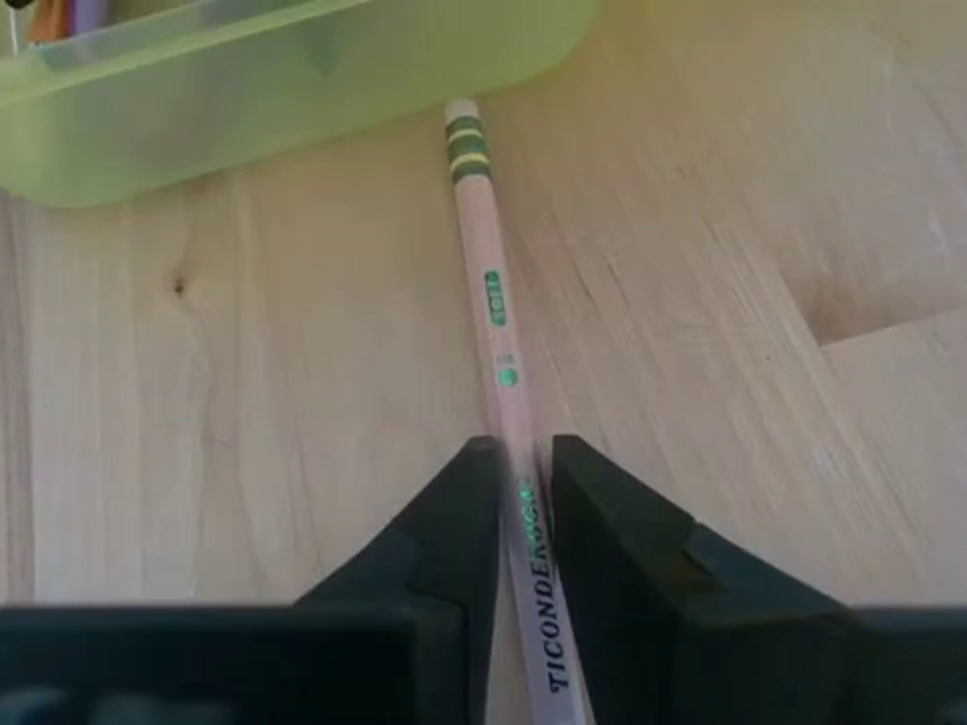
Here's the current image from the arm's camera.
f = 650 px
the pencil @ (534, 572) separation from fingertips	1.9 centimeters.
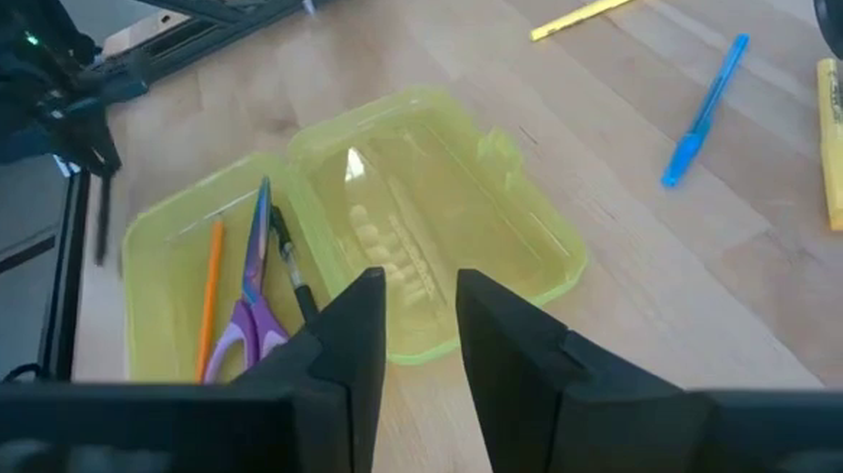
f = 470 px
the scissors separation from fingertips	23.2 centimeters.
